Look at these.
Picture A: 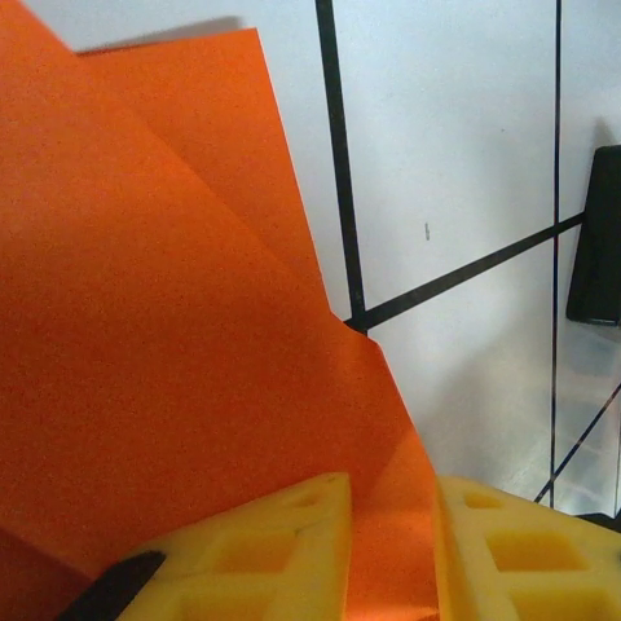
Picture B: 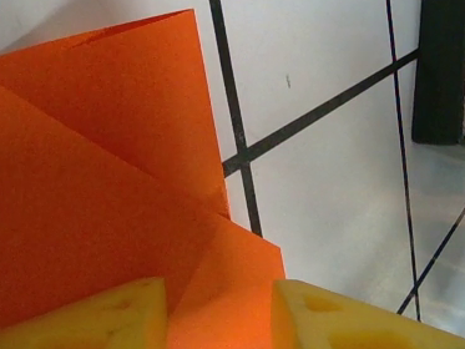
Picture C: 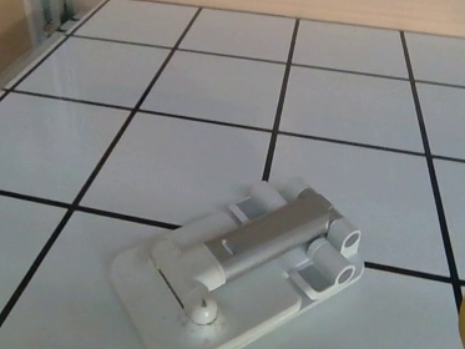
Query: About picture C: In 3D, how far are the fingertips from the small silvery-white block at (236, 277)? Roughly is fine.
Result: Approximately 121 mm.
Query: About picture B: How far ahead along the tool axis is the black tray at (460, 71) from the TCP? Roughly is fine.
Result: That'd be 123 mm.
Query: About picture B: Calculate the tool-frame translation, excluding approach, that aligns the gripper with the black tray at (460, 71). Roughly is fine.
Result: Translate 102 mm right and 1 mm up.
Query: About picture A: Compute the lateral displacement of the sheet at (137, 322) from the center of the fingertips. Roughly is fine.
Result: Around 32 mm left.
